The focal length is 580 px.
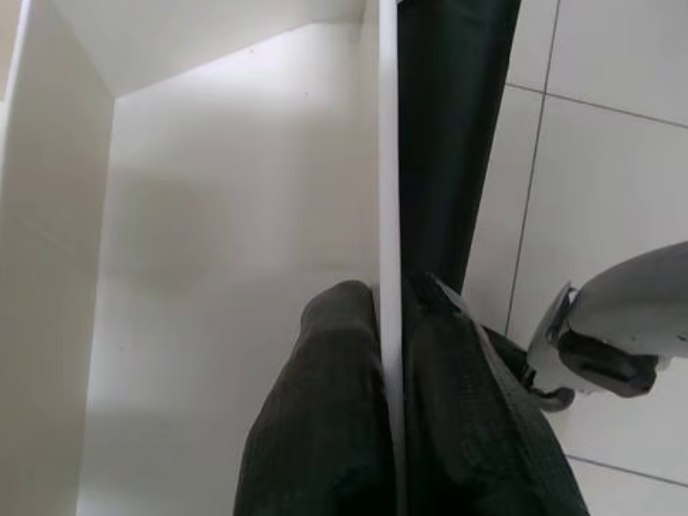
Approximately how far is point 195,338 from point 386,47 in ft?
0.24

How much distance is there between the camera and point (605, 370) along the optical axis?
484 mm

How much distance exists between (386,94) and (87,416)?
0.09m

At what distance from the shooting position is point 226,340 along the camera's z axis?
127mm

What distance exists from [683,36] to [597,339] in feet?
2.32

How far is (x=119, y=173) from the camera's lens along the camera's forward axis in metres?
0.14

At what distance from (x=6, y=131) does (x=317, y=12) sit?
0.08m

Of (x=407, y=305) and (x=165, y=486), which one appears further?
(x=165, y=486)

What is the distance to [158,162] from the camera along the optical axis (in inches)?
5.71

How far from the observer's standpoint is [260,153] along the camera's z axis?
0.14m

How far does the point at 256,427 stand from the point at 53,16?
0.359 ft

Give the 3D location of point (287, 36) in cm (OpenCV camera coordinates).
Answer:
(-1.5, -5.9, 15.5)

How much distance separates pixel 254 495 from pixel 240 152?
0.330ft

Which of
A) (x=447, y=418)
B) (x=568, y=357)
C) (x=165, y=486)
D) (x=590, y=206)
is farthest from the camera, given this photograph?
(x=590, y=206)

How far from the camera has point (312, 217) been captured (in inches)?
5.43

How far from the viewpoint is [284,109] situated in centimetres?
14.8

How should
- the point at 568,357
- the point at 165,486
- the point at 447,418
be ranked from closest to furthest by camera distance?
the point at 447,418 → the point at 165,486 → the point at 568,357

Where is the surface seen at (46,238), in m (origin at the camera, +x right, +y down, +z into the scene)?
(-0.061, -0.004, 0.117)

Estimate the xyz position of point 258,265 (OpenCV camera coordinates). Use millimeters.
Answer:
(-20, 2, 133)

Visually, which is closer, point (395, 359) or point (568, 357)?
point (395, 359)

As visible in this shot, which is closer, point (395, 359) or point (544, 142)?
point (395, 359)

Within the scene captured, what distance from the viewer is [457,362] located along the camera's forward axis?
67 millimetres

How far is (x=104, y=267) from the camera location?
13.5cm
